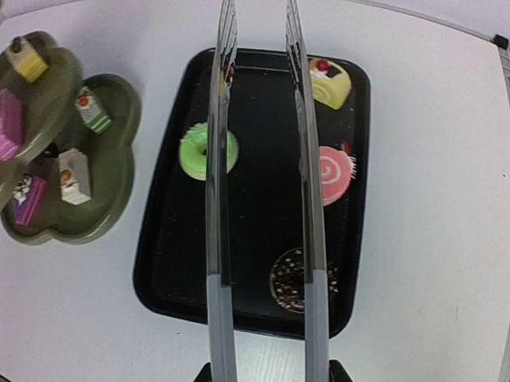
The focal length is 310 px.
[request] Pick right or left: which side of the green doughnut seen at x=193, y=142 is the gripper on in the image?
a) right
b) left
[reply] a)
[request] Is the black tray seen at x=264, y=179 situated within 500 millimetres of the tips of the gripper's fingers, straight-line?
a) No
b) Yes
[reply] b)
